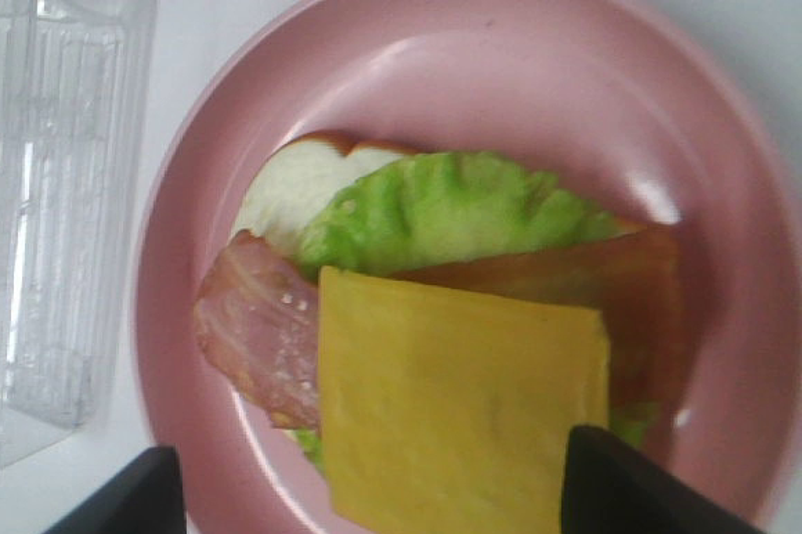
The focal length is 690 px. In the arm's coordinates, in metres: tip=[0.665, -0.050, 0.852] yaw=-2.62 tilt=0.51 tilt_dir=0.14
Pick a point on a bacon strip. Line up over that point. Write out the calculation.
Bacon strip: at (256, 307)
Spot straight below the gripper: (463, 394)
Gap right in the image ≈ -0.075 m
Gap up in the image ≈ 0.012 m
Image right, in the arm's axes = (cos(yaw), sin(yaw)) = (cos(-2.62), sin(-2.62)) = (-0.867, -0.498)
Image up, in the arm's axes = (-sin(yaw), cos(yaw)) = (0.498, -0.867)
Move = gap right × image right + gap up × image up = -0.075 × (-0.867, -0.498) + 0.012 × (0.498, -0.867) = (0.071, 0.027) m
New position = tip + move = (0.665, -0.050) + (0.071, 0.027) = (0.736, -0.023) m
Length of the move = √(0.071² + 0.027²) = 0.076 m
Lined up before the move (within 0.02 m)? 0.076 ≥ 0.02, so no
